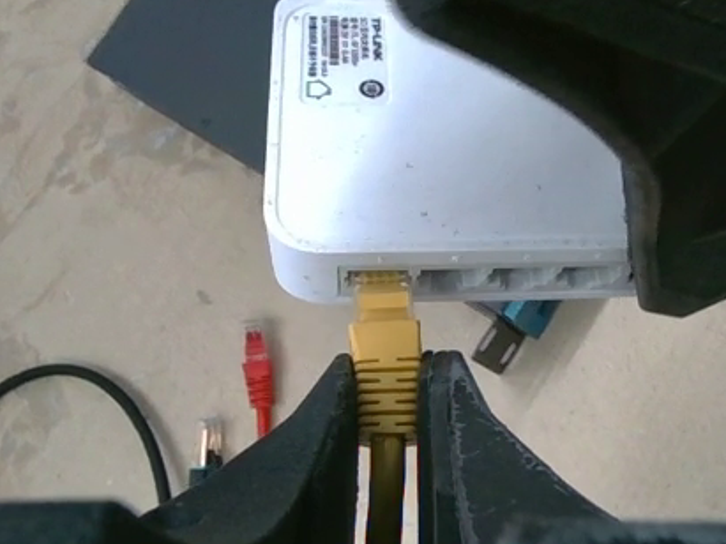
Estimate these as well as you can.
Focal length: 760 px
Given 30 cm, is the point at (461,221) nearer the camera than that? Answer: Yes.
